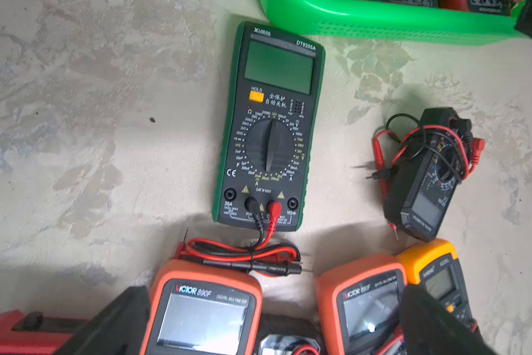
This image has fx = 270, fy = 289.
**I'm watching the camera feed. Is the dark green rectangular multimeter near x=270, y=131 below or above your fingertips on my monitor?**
above

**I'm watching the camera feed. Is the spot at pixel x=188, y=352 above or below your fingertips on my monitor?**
below

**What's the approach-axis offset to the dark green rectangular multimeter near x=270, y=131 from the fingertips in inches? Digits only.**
5.9

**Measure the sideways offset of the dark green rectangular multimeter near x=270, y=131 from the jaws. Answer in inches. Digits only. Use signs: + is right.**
-0.3

